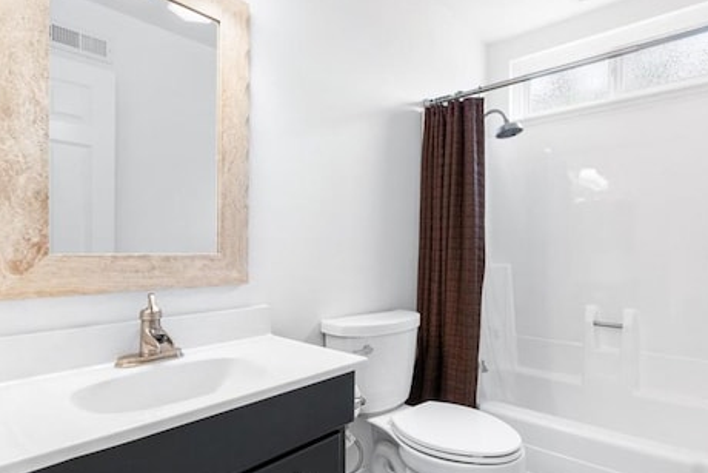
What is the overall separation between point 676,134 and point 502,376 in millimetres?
1566

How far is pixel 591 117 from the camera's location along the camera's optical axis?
232cm

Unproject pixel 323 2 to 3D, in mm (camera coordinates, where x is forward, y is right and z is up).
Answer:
(1763, -109, 909)

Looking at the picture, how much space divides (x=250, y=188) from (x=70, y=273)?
561mm

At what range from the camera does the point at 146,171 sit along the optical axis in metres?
1.31

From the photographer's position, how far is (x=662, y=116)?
2.09 metres

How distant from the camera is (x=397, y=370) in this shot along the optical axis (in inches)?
69.0

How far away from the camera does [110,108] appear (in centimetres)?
124

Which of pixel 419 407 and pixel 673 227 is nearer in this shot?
pixel 419 407

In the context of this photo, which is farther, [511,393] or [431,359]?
[511,393]

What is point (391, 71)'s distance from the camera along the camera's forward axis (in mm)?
2062

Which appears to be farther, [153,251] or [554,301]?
[554,301]

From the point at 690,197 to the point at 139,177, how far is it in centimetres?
232

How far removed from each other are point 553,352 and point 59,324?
2.28m

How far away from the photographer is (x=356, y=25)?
1.90 m

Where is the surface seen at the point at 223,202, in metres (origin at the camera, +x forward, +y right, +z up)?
(1.42, -0.40, 0.10)

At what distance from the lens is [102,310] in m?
1.19

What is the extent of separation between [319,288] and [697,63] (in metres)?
2.14

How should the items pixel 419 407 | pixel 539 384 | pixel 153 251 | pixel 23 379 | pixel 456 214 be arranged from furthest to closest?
pixel 539 384, pixel 456 214, pixel 419 407, pixel 153 251, pixel 23 379

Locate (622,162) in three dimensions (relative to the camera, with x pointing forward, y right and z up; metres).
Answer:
(2.20, 1.41, 0.38)

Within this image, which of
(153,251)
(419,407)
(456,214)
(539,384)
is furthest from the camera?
(539,384)

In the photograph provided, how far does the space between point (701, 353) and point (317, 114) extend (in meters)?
2.07

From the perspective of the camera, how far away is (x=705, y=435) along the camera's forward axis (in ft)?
6.19
